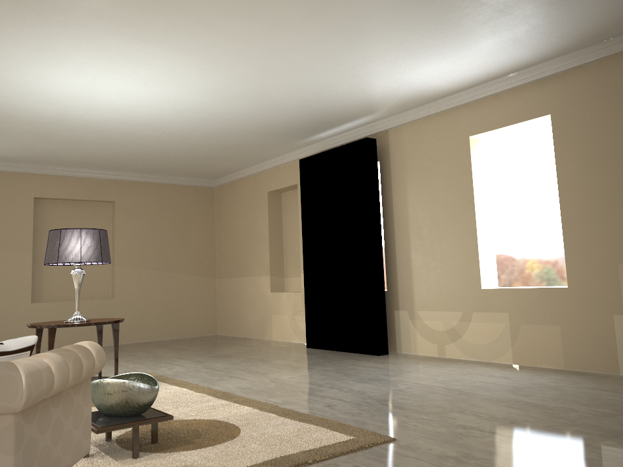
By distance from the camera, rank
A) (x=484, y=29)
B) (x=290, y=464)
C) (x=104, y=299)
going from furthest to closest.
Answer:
1. (x=104, y=299)
2. (x=484, y=29)
3. (x=290, y=464)

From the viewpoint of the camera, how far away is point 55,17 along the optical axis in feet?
11.2

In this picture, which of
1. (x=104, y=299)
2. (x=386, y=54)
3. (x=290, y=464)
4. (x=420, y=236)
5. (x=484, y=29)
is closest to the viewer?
(x=290, y=464)

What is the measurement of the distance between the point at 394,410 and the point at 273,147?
4.29m

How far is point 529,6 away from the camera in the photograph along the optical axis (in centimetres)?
349

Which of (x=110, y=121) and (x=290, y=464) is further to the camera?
(x=110, y=121)

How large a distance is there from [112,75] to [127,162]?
3.20 meters

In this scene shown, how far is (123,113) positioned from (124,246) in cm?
305

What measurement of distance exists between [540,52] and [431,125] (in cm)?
133

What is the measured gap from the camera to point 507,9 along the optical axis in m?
3.51

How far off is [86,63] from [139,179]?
414 cm

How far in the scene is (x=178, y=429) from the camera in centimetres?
302

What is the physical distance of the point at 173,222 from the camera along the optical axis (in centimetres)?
845

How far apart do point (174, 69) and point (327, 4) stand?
148 cm

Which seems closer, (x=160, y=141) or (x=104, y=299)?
(x=160, y=141)

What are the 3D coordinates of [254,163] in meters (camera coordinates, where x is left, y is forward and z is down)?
(0.78, 7.83, -0.96)

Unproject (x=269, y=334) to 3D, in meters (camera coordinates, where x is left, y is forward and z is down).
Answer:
(0.55, 7.60, 1.32)

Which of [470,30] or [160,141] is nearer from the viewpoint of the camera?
[470,30]

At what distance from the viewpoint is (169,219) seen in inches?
331

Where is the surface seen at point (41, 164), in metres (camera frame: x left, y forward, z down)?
(3.48, 7.41, -0.89)

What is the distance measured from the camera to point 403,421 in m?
3.01

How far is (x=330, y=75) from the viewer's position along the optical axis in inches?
180

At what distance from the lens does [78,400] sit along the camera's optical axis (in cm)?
199
